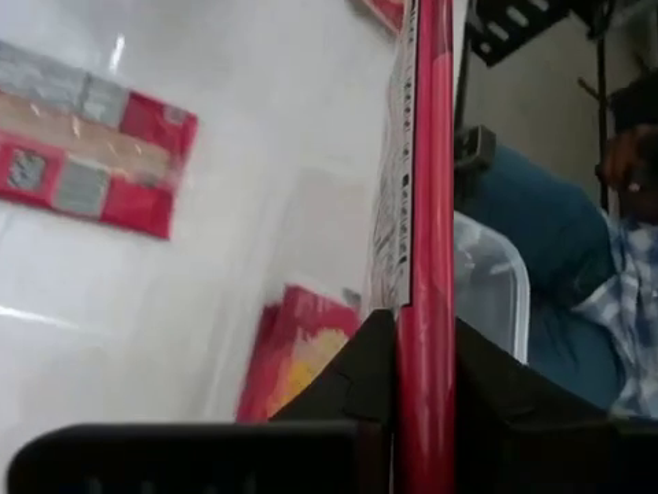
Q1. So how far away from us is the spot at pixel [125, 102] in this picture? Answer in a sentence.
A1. I'd say 34.4 centimeters.

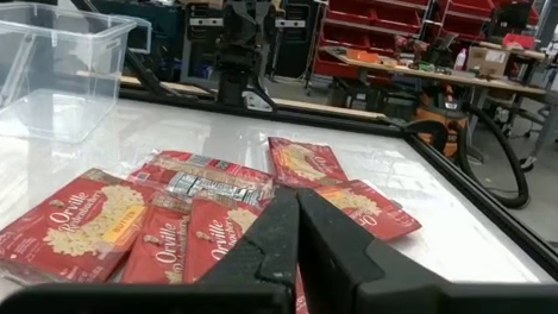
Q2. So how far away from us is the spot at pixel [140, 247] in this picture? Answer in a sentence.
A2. I'd say 31.0 centimeters.

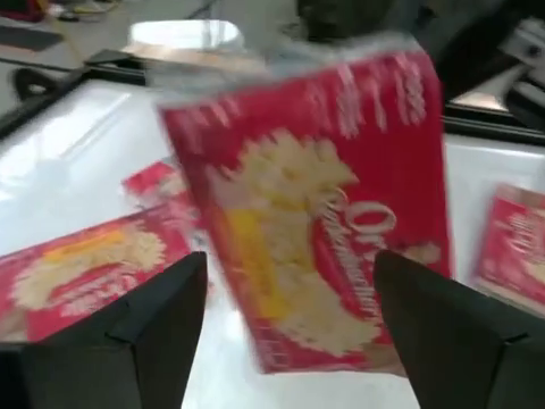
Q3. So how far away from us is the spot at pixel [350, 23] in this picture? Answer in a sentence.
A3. I'd say 17.8 centimeters.

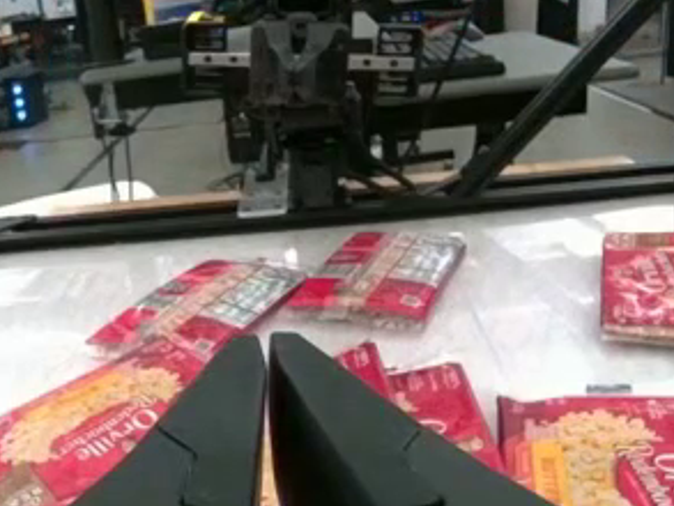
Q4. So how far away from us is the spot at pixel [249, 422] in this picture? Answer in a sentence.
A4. I'd say 7.6 centimeters.

